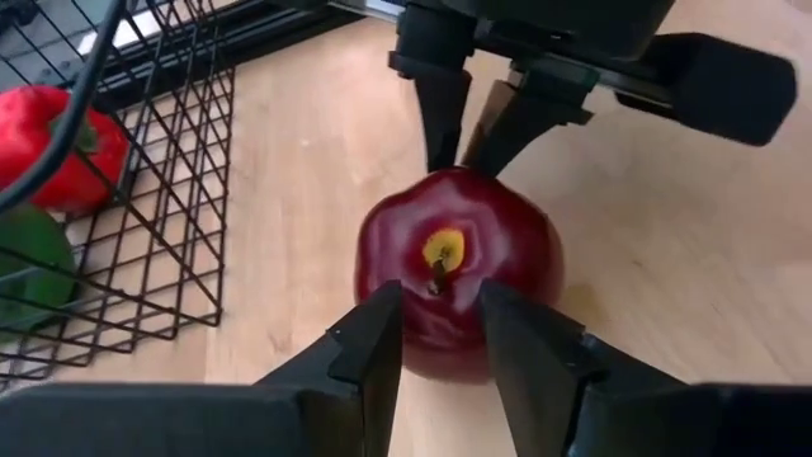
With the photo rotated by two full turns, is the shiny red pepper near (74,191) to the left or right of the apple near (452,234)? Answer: left
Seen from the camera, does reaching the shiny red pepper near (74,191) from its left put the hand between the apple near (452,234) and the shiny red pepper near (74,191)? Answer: no
